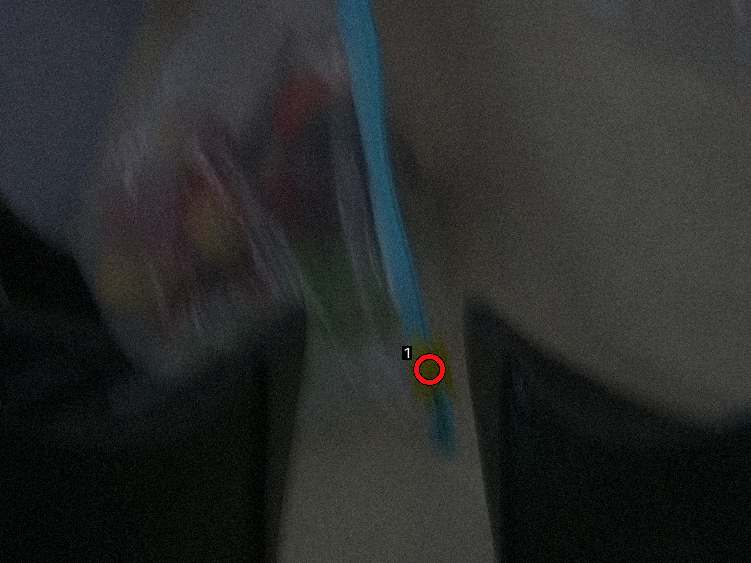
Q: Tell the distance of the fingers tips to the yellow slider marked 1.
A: 0.8 inches from the fingertips.
